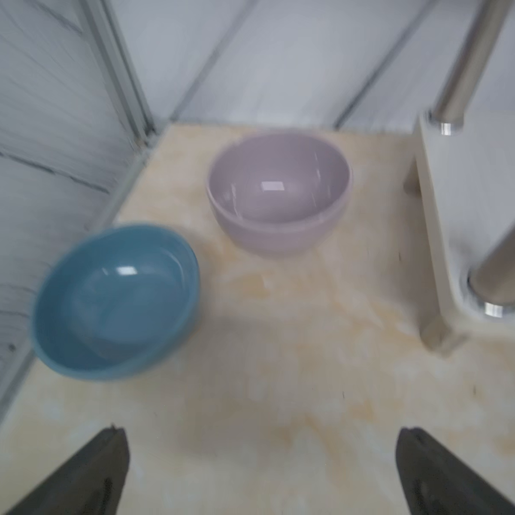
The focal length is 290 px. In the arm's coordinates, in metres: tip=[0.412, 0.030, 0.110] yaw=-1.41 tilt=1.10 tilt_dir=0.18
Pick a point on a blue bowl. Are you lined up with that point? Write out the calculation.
Blue bowl: at (116, 303)
Where the gripper would land if lowered straight down: (261, 464)
Offset right in the picture ≈ -0.113 m
Offset up in the picture ≈ 0.101 m
Picture right, in the arm's axes = (cos(yaw), sin(yaw)) = (cos(-1.41), sin(-1.41)) = (0.160, -0.987)
Picture up, in the arm's axes = (-sin(yaw), cos(yaw)) = (0.987, 0.160)
Move = offset right * picture right + offset up * picture up = -0.113 * (0.160, -0.987) + 0.101 * (0.987, 0.160) = (0.082, 0.128) m
Target = tip + move = (0.412, 0.030) + (0.082, 0.128) = (0.494, 0.158) m
Length of the move = sqrt(0.082^2 + 0.128^2) = 0.152 m
Lined up (within 0.02 m)? 0.152 >= 0.02, so no
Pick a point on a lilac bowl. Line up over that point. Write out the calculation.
Lilac bowl: at (279, 191)
Where the gripper would land if lowered straight down: (261, 464)
Offset right in the picture ≈ 0.022 m
Offset up in the picture ≈ 0.197 m
Picture right, in the arm's axes = (cos(yaw), sin(yaw)) = (cos(-1.41), sin(-1.41)) = (0.160, -0.987)
Picture up, in the arm's axes = (-sin(yaw), cos(yaw)) = (0.987, 0.160)
Move = offset right * picture right + offset up * picture up = 0.022 * (0.160, -0.987) + 0.197 * (0.987, 0.160) = (0.198, 0.010) m
Target = tip + move = (0.412, 0.030) + (0.198, 0.010) = (0.610, 0.040) m
Length of the move = sqrt(0.198^2 + 0.010^2) = 0.198 m
Lined up before moving (within 0.02 m)? 0.198 >= 0.02, so no
